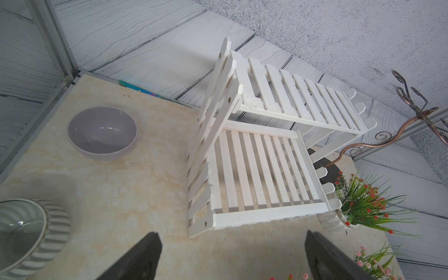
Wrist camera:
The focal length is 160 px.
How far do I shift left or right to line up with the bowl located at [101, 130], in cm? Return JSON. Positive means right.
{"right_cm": -28.6}
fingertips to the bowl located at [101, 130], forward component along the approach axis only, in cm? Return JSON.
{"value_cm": 26.7}
